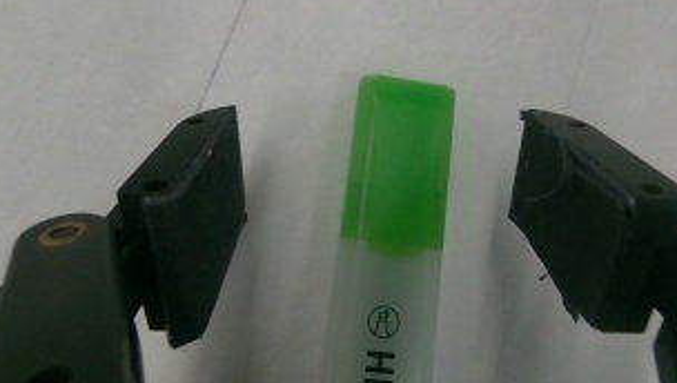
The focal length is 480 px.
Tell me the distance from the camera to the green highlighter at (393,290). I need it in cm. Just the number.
10.5
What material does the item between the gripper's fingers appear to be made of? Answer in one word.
Plastic
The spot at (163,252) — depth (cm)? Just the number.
7.6
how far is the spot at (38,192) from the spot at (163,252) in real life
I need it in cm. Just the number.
6.1
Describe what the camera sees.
A pen-like object with a translucent green end and a pale, frosted body lies on a plain whitish surface. Two dark gripper fingers sit on either side of it with open space between them and the object. A small round logo and some dark lettering are printed on the pale part.
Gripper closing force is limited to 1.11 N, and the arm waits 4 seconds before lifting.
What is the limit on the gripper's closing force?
The closing force is limited to 1.11 N.
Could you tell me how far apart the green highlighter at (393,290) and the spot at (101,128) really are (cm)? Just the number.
8.1
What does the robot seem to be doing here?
It seems to be lining up its open gripper to grasp the object between its fingers.
